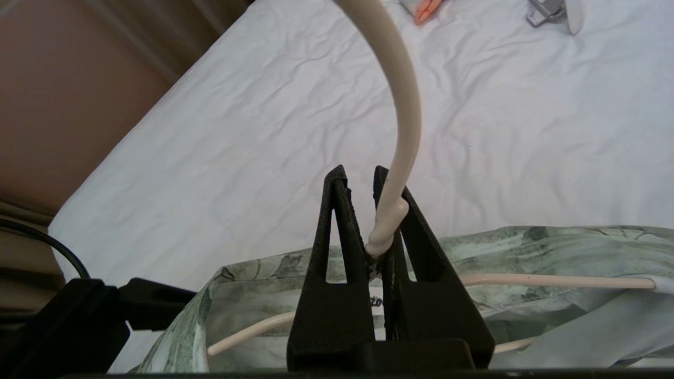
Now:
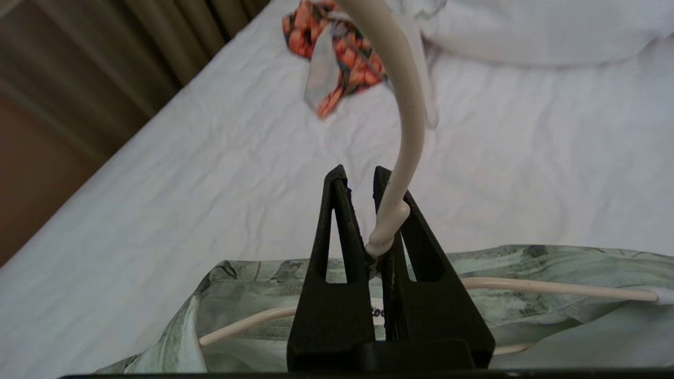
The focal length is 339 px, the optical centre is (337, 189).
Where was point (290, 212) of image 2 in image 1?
[374, 133]
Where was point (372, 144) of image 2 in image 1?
[484, 55]
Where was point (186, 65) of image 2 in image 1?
out of view
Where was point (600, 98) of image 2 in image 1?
out of view
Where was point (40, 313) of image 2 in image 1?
[121, 219]
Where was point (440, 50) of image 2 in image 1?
out of view
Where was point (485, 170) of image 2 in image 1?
[655, 90]
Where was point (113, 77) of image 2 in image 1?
out of view
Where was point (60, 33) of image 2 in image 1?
out of view
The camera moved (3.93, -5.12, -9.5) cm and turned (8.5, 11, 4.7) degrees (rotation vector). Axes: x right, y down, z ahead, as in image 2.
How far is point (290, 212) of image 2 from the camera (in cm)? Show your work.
In image 1: (374, 133)
Lens distortion: small
Without the rotation = (374, 133) rotated by (-8.5, -11, -4.7) degrees = (306, 184)
Disparity in y = 184 - 212 = -28 px
Pixels from centre = 184 - 189 = -5 px
Depth = (focal length * move down - pixels from centre * move ahead) / disparity = (339 * (-5.12) - (-5) * (-9.5)) / (-28) = (-1735.68 - 47.5) / (-28) = -1783.18 / (-28) = 63.7 cm
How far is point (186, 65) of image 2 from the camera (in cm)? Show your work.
In image 1: out of view, so can't triangulate
Depth by eye ≈ 147.9 cm
